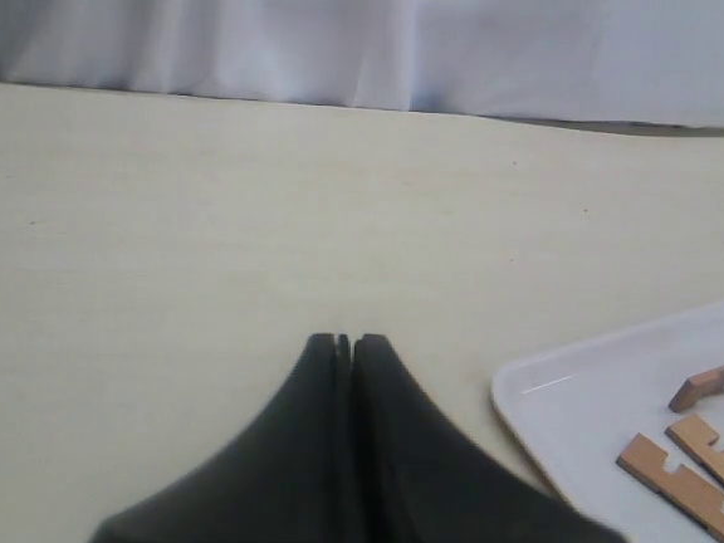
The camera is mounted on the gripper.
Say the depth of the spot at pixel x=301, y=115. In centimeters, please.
Approximately 63cm.
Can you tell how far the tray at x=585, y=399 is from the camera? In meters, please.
Approximately 0.37m.
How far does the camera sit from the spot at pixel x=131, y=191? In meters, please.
Approximately 0.48m.
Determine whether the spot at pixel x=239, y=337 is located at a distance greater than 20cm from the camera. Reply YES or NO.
YES.
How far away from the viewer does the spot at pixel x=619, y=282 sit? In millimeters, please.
Approximately 467mm.
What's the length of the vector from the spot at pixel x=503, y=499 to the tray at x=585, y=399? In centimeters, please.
Approximately 33cm.
